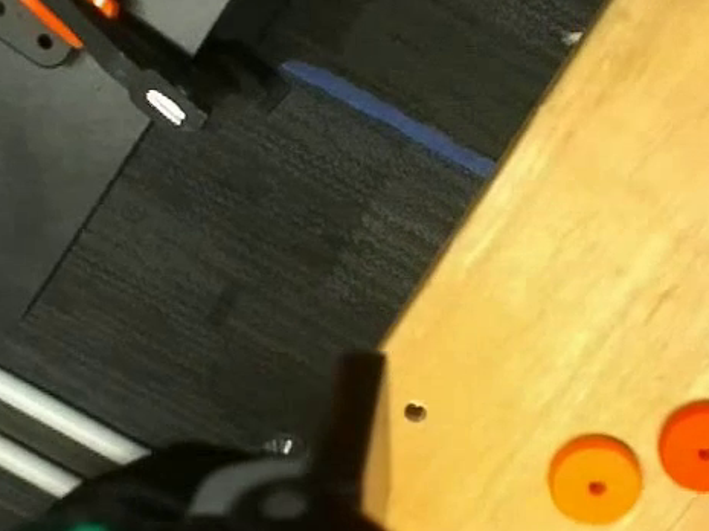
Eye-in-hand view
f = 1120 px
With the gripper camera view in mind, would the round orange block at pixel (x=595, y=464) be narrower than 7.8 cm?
Yes.
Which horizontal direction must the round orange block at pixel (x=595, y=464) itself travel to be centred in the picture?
Left.
